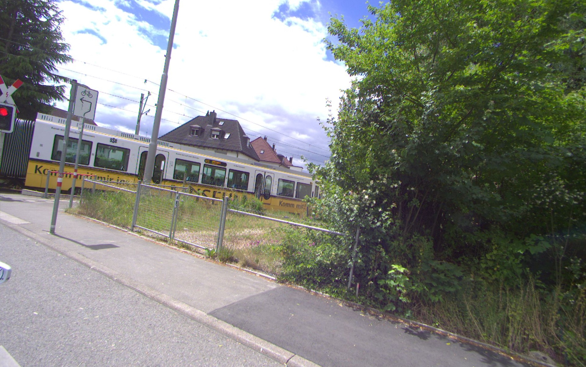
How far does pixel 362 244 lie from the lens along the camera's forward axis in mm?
4476

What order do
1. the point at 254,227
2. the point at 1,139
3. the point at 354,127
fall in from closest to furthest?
the point at 354,127 → the point at 254,227 → the point at 1,139

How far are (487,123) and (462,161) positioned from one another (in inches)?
25.2

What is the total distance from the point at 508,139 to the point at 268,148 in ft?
173

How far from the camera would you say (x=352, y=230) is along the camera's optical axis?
5.00m

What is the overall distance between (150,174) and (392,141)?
38.5 feet

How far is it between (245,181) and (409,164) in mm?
16659

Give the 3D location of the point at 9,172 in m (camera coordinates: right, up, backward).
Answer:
(-12.79, 0.83, -13.53)

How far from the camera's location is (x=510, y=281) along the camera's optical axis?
4.36m

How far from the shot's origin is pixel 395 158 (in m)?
4.32

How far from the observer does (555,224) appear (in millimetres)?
4557

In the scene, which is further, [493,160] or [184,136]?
[184,136]

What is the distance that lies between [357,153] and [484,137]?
1.81m

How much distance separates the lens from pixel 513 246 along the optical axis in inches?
181

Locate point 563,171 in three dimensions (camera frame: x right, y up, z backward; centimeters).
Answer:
(417, 30, -467)

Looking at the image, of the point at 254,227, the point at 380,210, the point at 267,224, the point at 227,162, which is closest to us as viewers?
the point at 380,210

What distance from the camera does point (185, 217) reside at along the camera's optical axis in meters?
10.3

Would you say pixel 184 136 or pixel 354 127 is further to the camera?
pixel 184 136

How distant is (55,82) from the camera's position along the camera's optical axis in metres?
23.2

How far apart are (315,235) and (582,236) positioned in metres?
3.97

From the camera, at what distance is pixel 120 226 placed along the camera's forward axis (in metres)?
7.61

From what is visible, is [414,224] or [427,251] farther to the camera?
[414,224]

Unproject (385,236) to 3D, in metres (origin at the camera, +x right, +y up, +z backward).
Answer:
(1.35, -0.64, -4.44)
